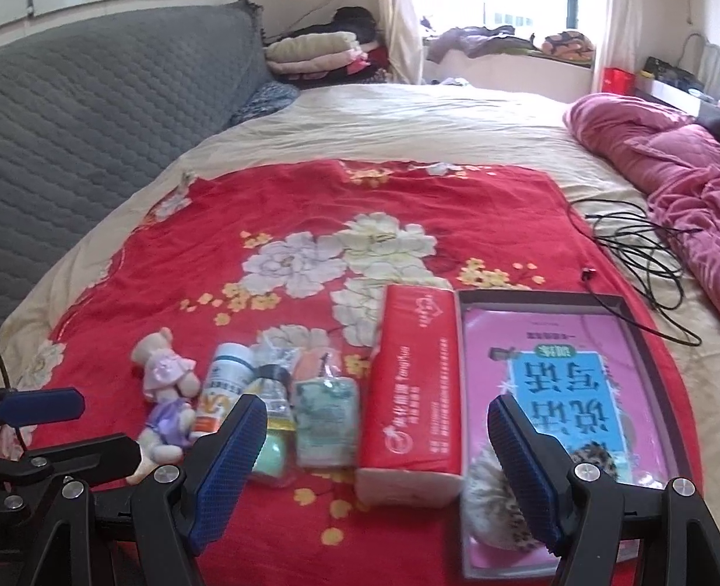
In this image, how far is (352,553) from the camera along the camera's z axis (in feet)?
0.730

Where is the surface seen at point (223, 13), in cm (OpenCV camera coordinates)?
(-66.6, -132.3, 123.1)

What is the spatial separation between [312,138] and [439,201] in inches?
21.61

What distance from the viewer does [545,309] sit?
39.4cm

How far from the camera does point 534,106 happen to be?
1.283m

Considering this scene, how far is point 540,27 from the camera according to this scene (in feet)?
7.270

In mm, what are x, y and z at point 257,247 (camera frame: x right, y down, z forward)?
(-166, -74, 566)

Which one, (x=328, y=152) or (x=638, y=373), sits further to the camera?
(x=328, y=152)

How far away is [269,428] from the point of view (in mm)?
292

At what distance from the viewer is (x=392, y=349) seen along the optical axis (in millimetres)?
280

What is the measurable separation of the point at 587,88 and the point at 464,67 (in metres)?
1.096

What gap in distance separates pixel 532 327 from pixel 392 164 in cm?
50.8

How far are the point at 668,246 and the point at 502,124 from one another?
72.4 cm

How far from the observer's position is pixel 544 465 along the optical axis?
73mm

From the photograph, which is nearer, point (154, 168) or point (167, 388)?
point (167, 388)

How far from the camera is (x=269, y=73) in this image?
1.672 metres

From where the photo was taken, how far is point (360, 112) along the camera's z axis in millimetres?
1191

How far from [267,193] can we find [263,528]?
60.6 centimetres

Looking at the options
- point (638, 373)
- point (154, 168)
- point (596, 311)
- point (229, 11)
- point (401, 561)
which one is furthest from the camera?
point (229, 11)

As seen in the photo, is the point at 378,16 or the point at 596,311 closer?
the point at 596,311

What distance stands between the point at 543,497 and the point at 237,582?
0.278 metres

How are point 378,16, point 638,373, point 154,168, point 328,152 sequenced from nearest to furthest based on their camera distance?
point 638,373, point 328,152, point 154,168, point 378,16

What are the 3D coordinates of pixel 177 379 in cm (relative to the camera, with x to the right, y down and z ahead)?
(-19.1, 8.8, 33.4)
